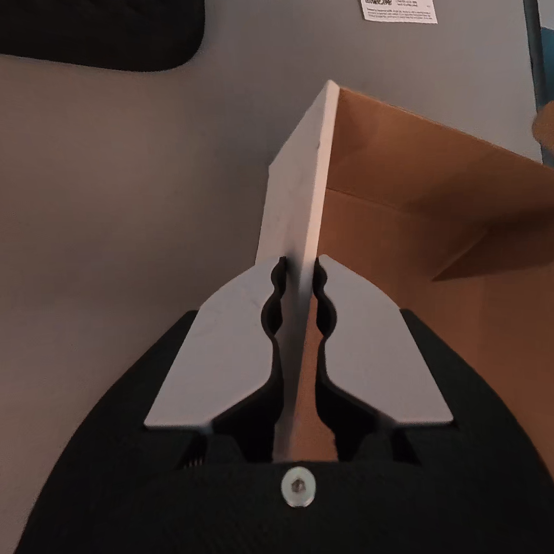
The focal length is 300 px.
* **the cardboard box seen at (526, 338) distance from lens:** 25.0 cm
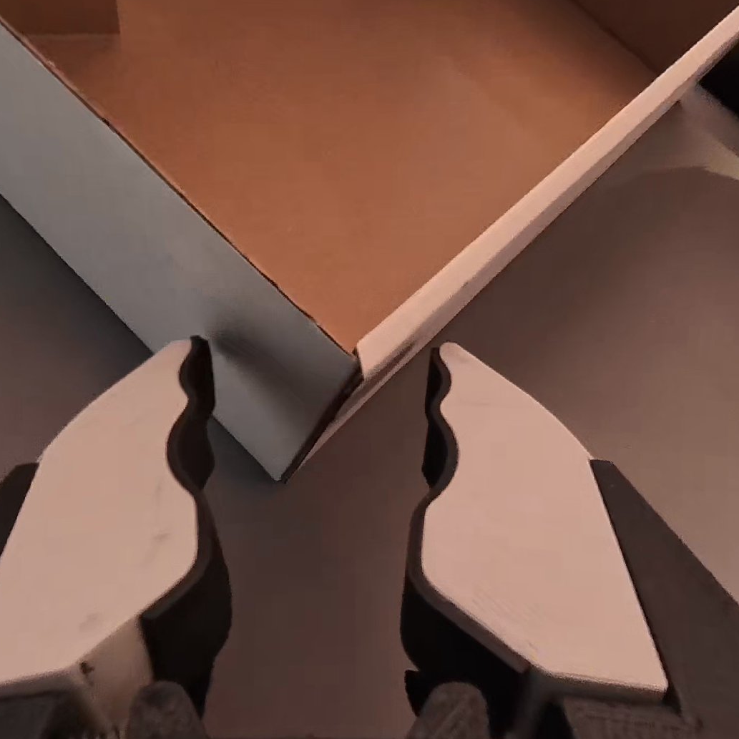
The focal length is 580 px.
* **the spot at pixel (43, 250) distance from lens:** 19.9 cm
